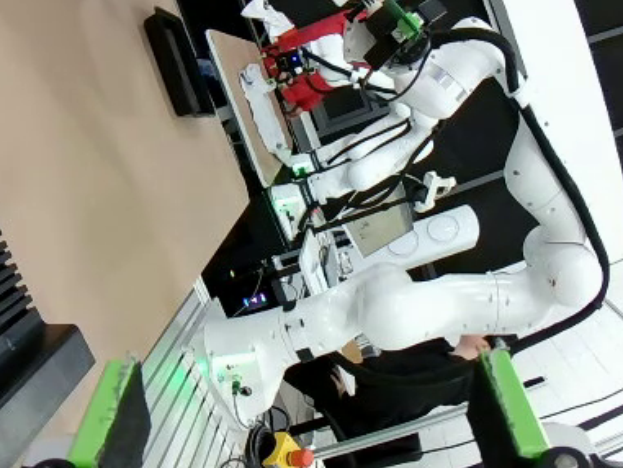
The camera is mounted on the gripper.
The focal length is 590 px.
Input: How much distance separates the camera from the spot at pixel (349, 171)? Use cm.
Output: I'd say 213 cm.
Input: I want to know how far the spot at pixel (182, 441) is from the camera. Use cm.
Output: It's roughly 85 cm from the lens.
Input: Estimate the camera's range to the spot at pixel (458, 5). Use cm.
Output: Roughly 473 cm.
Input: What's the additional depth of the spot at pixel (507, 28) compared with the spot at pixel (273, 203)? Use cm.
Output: It's 247 cm deeper.
